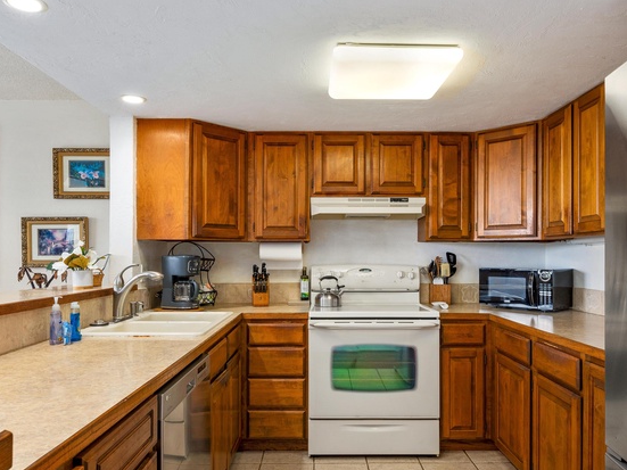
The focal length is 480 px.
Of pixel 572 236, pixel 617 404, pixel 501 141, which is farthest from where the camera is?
pixel 501 141

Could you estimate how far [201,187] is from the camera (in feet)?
10.3

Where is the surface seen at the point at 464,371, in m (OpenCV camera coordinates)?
(0.95, 0.86, 2.90)

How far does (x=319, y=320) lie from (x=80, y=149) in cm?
235

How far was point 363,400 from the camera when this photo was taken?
290 centimetres

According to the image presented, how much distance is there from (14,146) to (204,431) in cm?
304

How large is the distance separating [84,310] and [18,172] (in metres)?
2.06

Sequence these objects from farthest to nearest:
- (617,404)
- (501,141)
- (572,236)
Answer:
(501,141)
(572,236)
(617,404)

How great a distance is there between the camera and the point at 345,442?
289 centimetres

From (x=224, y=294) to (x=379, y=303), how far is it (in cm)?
115

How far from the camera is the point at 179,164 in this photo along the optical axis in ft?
10.1

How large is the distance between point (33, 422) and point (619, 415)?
1.44 metres

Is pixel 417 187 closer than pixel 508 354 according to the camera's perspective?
No

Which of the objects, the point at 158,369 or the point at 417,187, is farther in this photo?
the point at 417,187

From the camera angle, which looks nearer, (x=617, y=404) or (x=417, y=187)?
(x=617, y=404)

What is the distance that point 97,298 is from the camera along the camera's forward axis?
254 cm

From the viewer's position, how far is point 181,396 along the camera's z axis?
1702mm

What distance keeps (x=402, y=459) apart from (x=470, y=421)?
0.48m

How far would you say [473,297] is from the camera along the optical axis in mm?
3537

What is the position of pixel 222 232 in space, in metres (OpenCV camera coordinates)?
(-0.59, -0.01, 3.24)

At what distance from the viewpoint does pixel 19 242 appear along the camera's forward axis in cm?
389

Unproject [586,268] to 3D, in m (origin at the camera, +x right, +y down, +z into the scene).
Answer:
(1.76, 0.21, 2.92)

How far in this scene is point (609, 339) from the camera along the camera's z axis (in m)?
1.28
